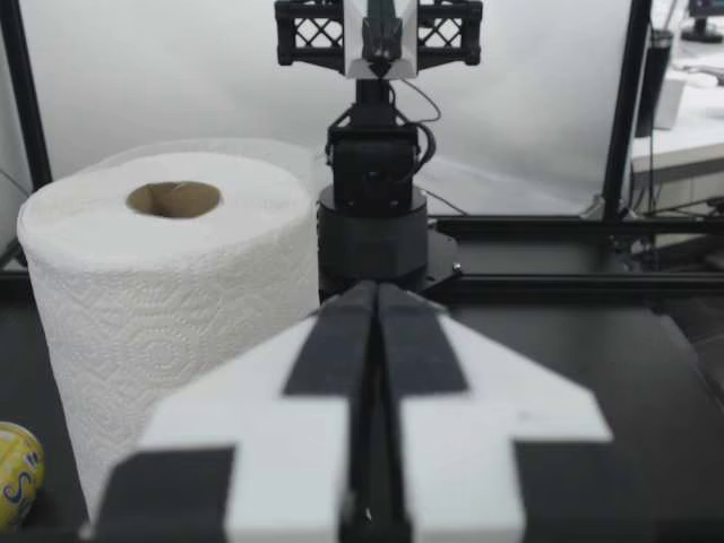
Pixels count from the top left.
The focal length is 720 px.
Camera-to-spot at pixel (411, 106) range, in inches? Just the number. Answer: 32.9
